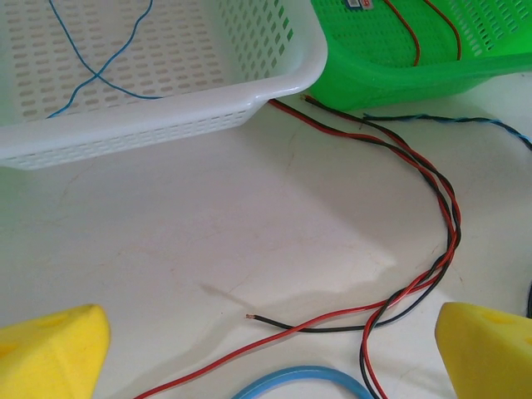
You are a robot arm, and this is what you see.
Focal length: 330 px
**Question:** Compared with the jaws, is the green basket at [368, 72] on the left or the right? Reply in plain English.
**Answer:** Going by the photo, right.

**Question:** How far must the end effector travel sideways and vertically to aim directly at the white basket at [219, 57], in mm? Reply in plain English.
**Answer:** 49 mm to the left and 59 mm up in the tool frame.

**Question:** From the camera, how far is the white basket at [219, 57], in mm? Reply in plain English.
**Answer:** Somewhere near 311 mm.

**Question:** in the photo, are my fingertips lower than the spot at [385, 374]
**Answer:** No.

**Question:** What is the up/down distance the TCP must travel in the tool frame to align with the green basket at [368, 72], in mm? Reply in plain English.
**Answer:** Jog 53 mm up.

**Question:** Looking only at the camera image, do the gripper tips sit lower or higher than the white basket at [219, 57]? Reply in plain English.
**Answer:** The gripper tips are lower in the camera image.

